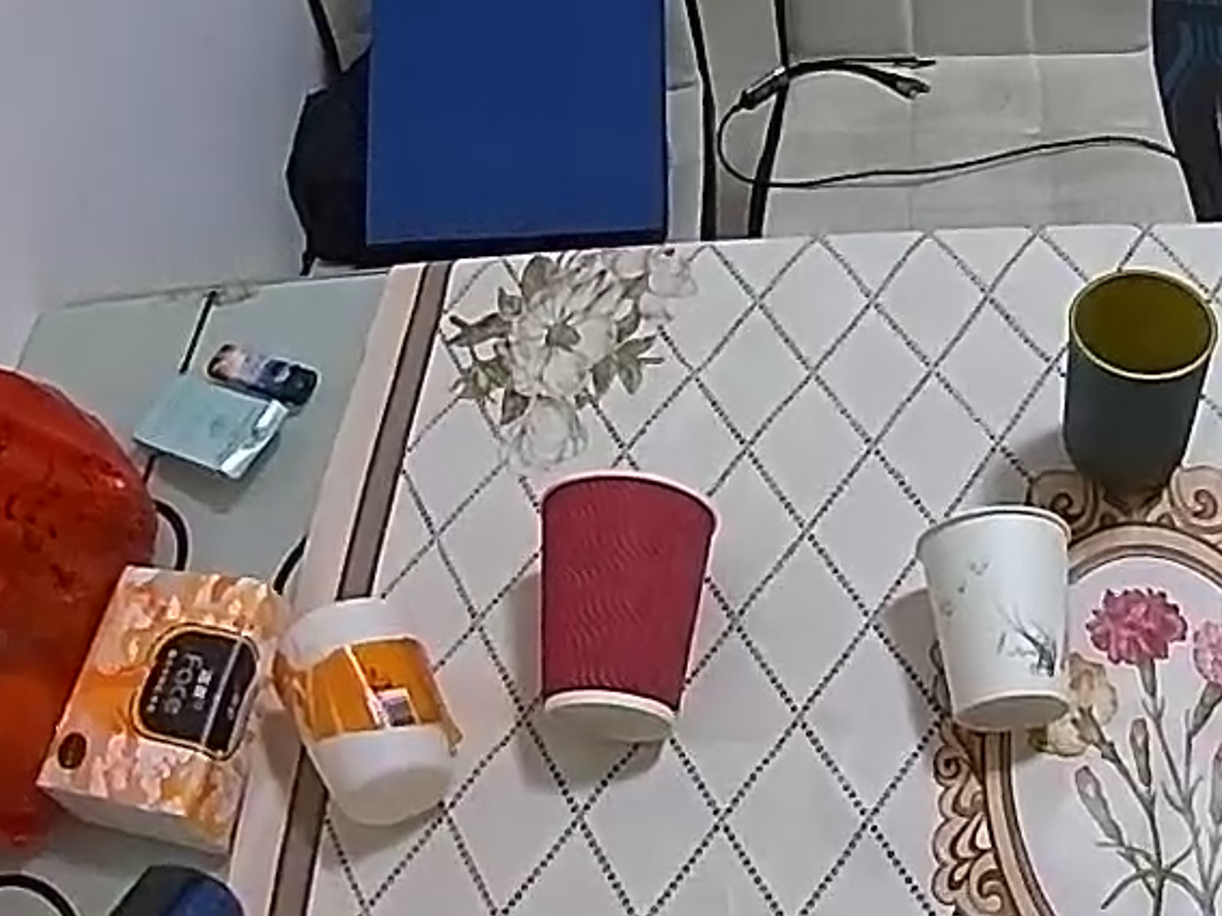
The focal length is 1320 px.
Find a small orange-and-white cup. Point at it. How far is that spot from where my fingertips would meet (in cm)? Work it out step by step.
Where the fingertips would meet: at (786, 829), depth ≈ 13.1 cm
Small orange-and-white cup: at (367, 710), depth ≈ 59.9 cm
Forward = object depth − fingertip depth = 59.9 − 13.1 = 46.8 cm
Right of the fingertips ≈ -20.0 cm
Down from the fingertips ≈ 7.2 cm
Straight-line distance = √(forward² + right² + down²) = √(46.8² + (-20.0)² + 7.2²) = 51.4 cm
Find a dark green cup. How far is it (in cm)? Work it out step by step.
Position in the image: (1136, 371)
Edges: (1123, 504), (1149, 270)
Size in the image = √((1149 − 1123)² + (504 − 270)²) = 235 px
True size ≈ 12.7 cm
Depth = focal length × true size ÷ size in the image = 1320 × 12.7 ÷ 235 = 71.3 cm
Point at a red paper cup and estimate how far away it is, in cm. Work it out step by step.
Position in the image: (621, 611)
Edges: (587, 732), (637, 469)
Size in the image = √((637 − 587)² + (732 − 469)²) = 268 px
True size ≈ 12.9 cm
Depth = focal length × true size ÷ size in the image = 1320 × 12.9 ÷ 268 = 63.5 cm
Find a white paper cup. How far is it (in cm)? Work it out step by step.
Position in the image: (996, 619)
Edges: (984, 505), (1022, 732)
Size in the image = √((1022 − 984)² + (732 − 505)²) = 230 px
True size ≈ 10.9 cm
Depth = focal length × true size ÷ size in the image = 1320 × 10.9 ÷ 230 = 62.6 cm
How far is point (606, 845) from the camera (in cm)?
62.1
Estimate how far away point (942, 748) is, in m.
0.635
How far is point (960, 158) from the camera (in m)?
1.337
